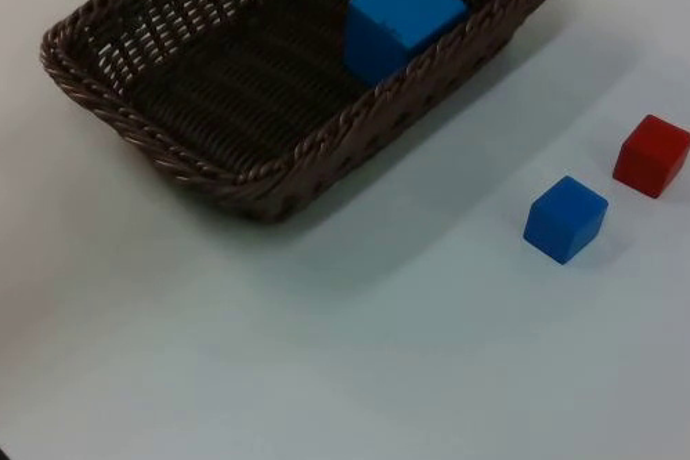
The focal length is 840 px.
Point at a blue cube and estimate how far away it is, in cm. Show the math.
Position in the image: (567, 216)
Edges: (543, 250), (586, 187)
Apparent span = √((586 - 543)² + (250 - 187)²) = 76 px
Physical span ≈ 3.9 cm
Depth = focal length · physical span / apparent span = 840 · 3.9 / 76 = 43.1 cm
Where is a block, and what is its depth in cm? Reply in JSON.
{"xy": [653, 155], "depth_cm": 46.5}
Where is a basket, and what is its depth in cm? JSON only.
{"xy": [210, 65], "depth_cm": 55.4}
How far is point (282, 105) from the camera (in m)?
0.53
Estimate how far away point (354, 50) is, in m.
0.52
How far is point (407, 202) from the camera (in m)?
0.49
